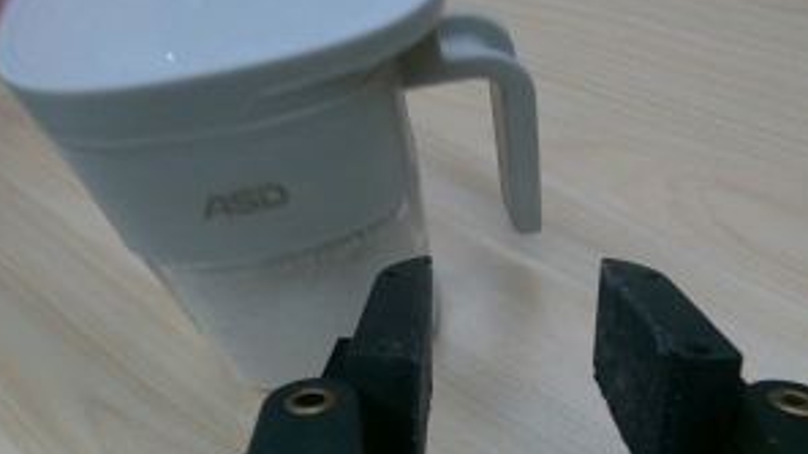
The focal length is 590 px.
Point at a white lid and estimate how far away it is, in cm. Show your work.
Pixel: (131, 17)
Opposite edges: (1, 19), (433, 19)
Span in the image = 433 − 1 = 432 px
Physical span ≈ 8.2 cm
Depth = focal length × physical span / span in the image = 590 × 8.2 / 432 = 11.2 cm
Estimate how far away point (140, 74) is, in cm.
9.9
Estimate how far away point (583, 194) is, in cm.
23.3
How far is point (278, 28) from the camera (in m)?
0.106
